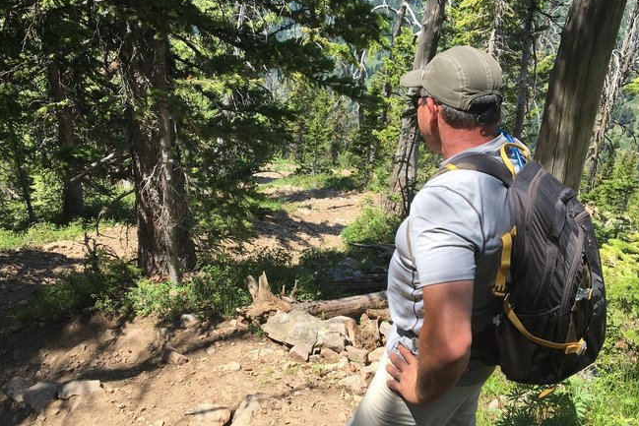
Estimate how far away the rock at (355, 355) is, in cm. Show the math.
Edges: (344, 351), (367, 358)
Real size: about 27.4 cm
Apparent size = sqrt((367 - 344)^2 + (358 - 351)^2) = 24 px
Focal length: about 460 px
Depth = focal length * real size / apparent size = 460 * 27.4 / 24 = 525.2 cm
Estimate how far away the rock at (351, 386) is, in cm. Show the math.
Edges: (338, 382), (367, 382)
Real size: about 28.3 cm
Apparent size = 367 - 338 = 29 px
Depth = focal length * real size / apparent size = 460 * 28.3 / 29 = 448.9 cm
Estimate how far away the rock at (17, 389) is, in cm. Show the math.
Edges: (21, 377), (14, 401)
Real size: about 29.3 cm
Apparent size = sqrt((21 - 14)^2 + (401 - 377)^2) = 25 px
Depth = focal length * real size / apparent size = 460 * 29.3 / 25 = 539.1 cm
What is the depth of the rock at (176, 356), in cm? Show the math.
Edges: (161, 352), (188, 362)
Real size: about 34.5 cm
Apparent size = sqrt((188 - 161)^2 + (362 - 352)^2) = 29 px
Depth = focal length * real size / apparent size = 460 * 34.5 / 29 = 547.2 cm
